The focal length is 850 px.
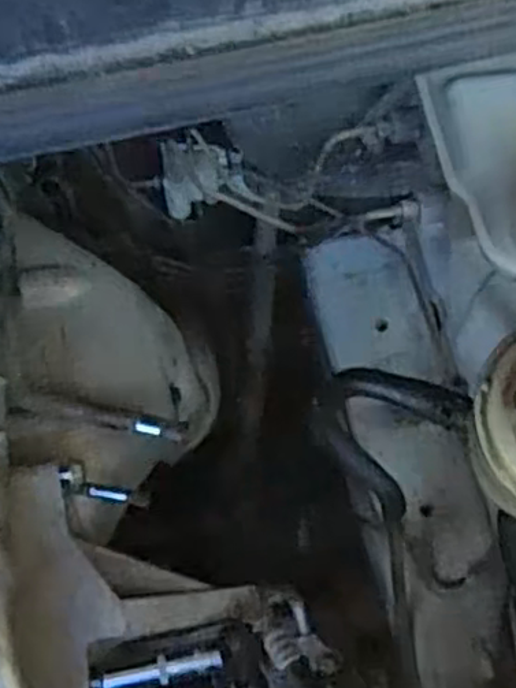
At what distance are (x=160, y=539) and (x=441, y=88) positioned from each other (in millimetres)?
474

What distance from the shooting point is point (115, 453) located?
57.8 centimetres

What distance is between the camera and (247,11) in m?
0.262

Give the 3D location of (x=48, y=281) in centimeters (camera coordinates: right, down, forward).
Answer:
(-14.4, -4.4, 59.6)

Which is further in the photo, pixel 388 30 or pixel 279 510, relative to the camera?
pixel 279 510

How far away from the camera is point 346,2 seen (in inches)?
10.47

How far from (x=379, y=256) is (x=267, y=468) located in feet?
0.738

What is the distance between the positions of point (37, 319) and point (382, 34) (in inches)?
14.61

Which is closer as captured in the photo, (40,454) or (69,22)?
(69,22)

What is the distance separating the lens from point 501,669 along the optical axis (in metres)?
0.655

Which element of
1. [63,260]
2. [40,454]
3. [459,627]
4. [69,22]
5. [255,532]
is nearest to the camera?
[69,22]

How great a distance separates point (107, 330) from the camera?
0.601 metres

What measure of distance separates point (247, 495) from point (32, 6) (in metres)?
0.599

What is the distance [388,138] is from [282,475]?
0.387 metres

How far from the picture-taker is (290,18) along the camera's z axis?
265 millimetres

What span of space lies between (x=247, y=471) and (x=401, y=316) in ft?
0.661

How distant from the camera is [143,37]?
0.261 metres

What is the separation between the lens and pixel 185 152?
64.2 centimetres

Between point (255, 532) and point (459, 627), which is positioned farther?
point (255, 532)

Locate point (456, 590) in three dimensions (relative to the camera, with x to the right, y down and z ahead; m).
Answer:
(0.159, 0.197, 0.689)

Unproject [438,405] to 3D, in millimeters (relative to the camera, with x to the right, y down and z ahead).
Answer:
(99, 34, 464)

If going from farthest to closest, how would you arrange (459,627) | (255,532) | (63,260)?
(255,532) → (459,627) → (63,260)

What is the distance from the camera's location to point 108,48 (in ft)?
0.853
